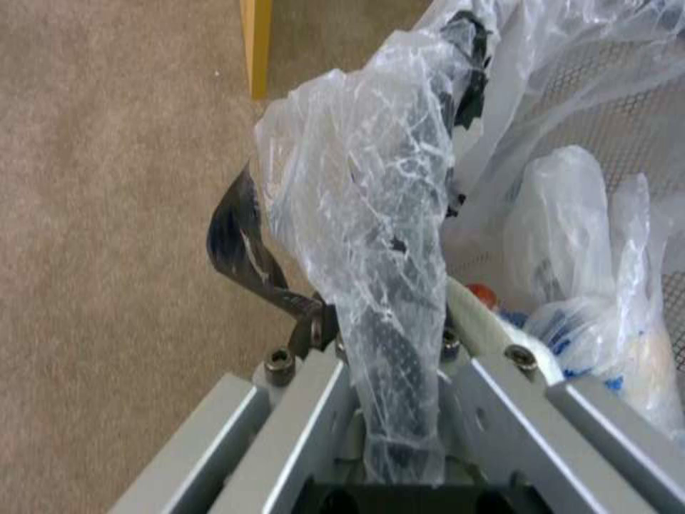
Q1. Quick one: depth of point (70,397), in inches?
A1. Roughly 15.7 in.

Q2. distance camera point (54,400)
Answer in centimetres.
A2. Roughly 39.4 cm.

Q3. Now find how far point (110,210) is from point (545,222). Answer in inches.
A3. Roughly 20.5 in.

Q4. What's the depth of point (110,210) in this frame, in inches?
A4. Roughly 19.0 in.

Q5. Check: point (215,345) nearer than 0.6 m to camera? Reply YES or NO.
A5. YES.

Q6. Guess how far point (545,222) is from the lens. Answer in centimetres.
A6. Roughly 17.5 cm.

